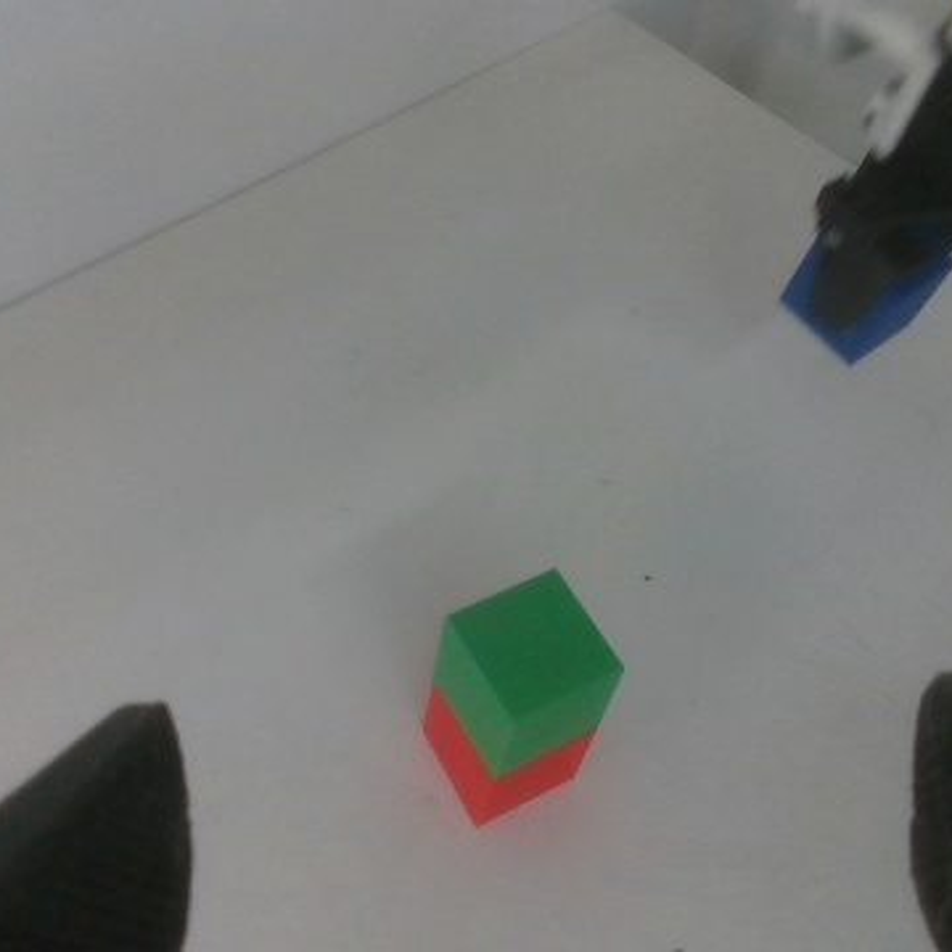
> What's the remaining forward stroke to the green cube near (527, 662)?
0.265 m
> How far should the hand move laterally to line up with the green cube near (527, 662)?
Left 0.001 m
